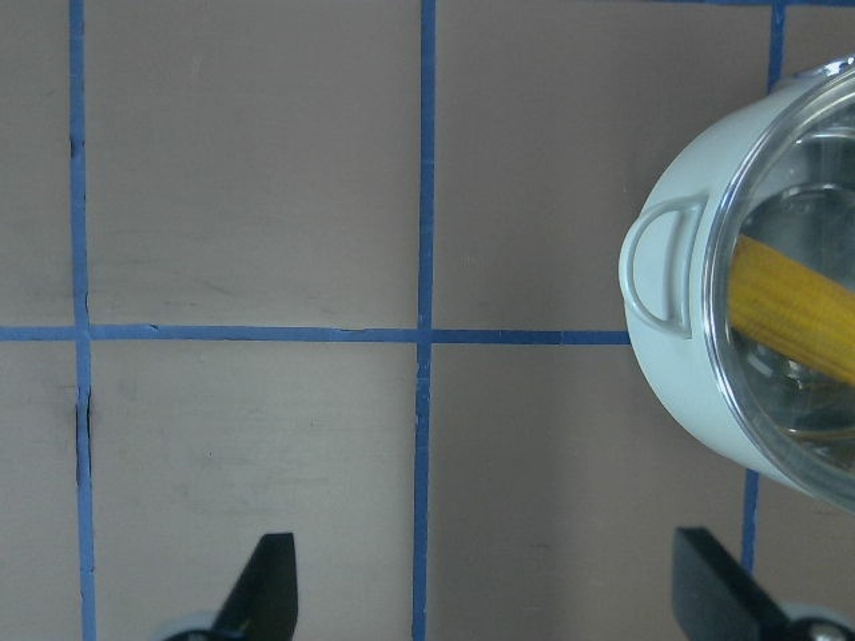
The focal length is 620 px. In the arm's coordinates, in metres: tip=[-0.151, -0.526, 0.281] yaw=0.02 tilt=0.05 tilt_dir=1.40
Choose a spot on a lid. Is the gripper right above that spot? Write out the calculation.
Lid: pixel (779, 261)
Going straight down, the gripper lands at: (445, 381)
Error right in the image ≈ 0.194 m
Error up in the image ≈ 0.081 m
Image right, in the arm's axes = (cos(yaw), sin(yaw)) = (cos(0.02), sin(0.02)) = (1.000, 0.020)
Image up, in the arm's axes = (-sin(yaw), cos(yaw)) = (-0.020, 1.000)
Move = error right × image right + error up × image up = 0.194 × (1.000, 0.020) + 0.081 × (-0.020, 1.000) = (0.192, 0.085) m
Target = tip + move = (-0.151, -0.526) + (0.192, 0.085) = (0.041, -0.441) m
Distance to move = √(0.192² + 0.085²) = 0.210 m
Lined up (within 0.02 m)? 0.210 ≥ 0.02, so no
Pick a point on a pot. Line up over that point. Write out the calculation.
Pot: pixel (796, 401)
Going straight down, the gripper lands at: (445, 381)
Error right in the image ≈ 0.225 m
Error up in the image ≈ -0.008 m
Image right, in the arm's axes = (cos(yaw), sin(yaw)) = (cos(0.02), sin(0.02)) = (1.000, 0.020)
Image up, in the arm's axes = (-sin(yaw), cos(yaw)) = (-0.020, 1.000)
Move = error right × image right + error up × image up = 0.225 × (1.000, 0.020) + (-0.008) × (-0.020, 1.000) = (0.225, -0.003) m
Target = tip + move = (-0.151, -0.526) + (0.225, -0.003) = (0.074, -0.529) m
Distance to move = √(0.225² + (-0.003)²) = 0.225 m
Lined up to begin with (within 0.02 m)? 0.225 ≥ 0.02, so no
